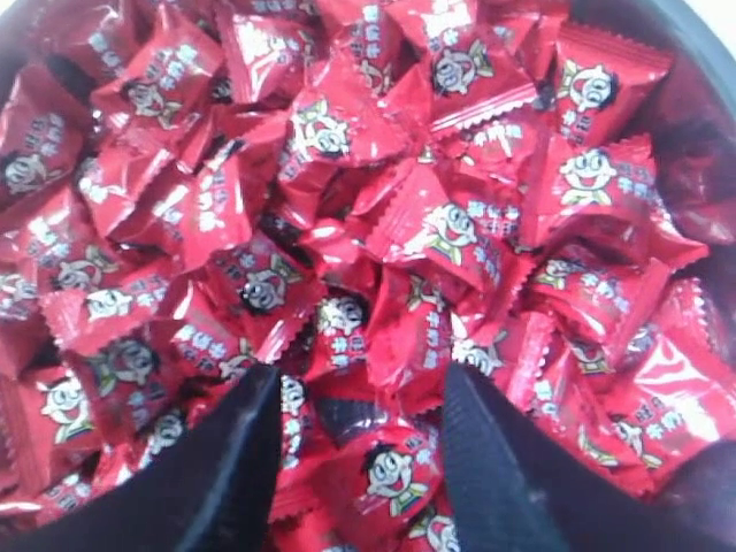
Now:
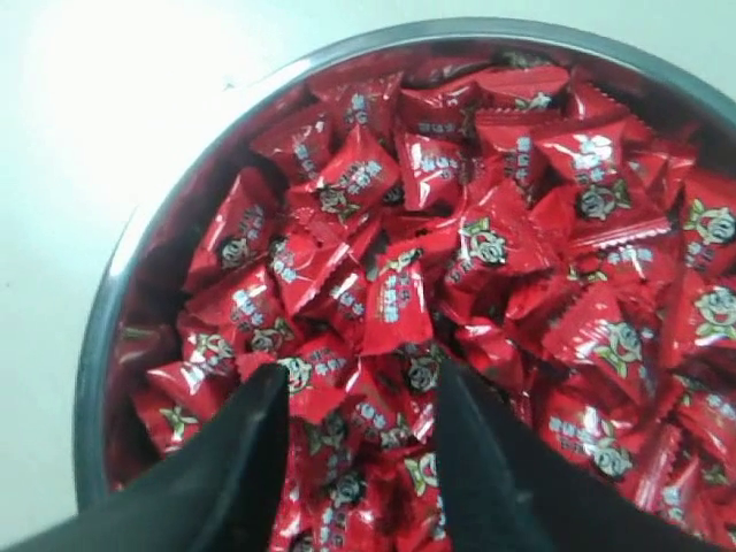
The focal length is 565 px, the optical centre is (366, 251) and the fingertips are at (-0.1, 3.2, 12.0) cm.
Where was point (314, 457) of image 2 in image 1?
[108, 396]
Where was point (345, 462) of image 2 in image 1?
[157, 399]
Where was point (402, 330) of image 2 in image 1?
[219, 238]
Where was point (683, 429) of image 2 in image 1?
[558, 315]
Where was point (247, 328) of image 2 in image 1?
[51, 262]
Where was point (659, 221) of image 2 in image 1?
[525, 88]
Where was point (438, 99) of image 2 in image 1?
out of view
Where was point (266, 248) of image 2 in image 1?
[72, 167]
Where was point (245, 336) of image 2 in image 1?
[50, 272]
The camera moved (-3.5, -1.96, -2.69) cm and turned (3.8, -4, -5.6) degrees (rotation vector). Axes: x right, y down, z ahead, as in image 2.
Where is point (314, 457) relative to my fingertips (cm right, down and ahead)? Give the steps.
Match in image 1: (108, 396)
Lens distortion: small
With the camera's turn undone = (108, 396) rotated by (-3.8, 4, 5.6) degrees = (136, 408)
Disparity in x = 136 - 314 = -178 px
Pixels from centre = 136 - 366 = -230 px
Depth = (focal length * move right - pixels from centre * move ahead) / disparity = (565 * (-3.5) - (-230) * (-2.69)) / (-178) = (-1977.5 - 618.7) / (-178) = -2596.2 / (-178) = 14.6 cm
Right of the camera = (x - centre x) * depth / focal length = (314 - 366) * 14.6 / 565 = -1.3 cm
Down from the camera = (y - centre y) * depth / focal length = (457 - 251) * 14.6 / 565 = 5.3 cm
From the fingertips = (right, down, depth) - fingertips = (-1.3, 5.3, 14.6) - (-0.1, 3.2, 12.0) = (-1.2, 2.1, 2.6) cm
Would the fingertips close on that exact spot? no
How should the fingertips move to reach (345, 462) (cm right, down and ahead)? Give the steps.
Match in image 1: (157, 399)
Lens distortion: small
With the camera's turn undone = (157, 399) rotated by (-3.8, 4, 5.6) degrees = (182, 416)
Disparity in x = 182 - 345 = -163 px
Pixels from centre = 182 - 366 = -184 px
Depth = (focal length * move right - pixels from centre * move ahead) / disparity = (565 * (-3.5) - (-184) * (-2.69)) / (-163) = (-1977.5 - 494.96) / (-163) = -2472.46 / (-163) = 15.2 cm
Right of the camera = (x - centre x) * depth / focal length = (345 - 366) * 15.2 / 565 = -0.6 cm
Down from the camera = (y - centre y) * depth / focal length = (462 - 251) * 15.2 / 565 = 5.7 cm
From the fingertips = (right, down, depth) - fingertips = (-0.6, 5.7, 15.2) - (-0.1, 3.2, 12.0) = (-0.5, 2.5, 3.2) cm
Would the fingertips close on that exact spot? no
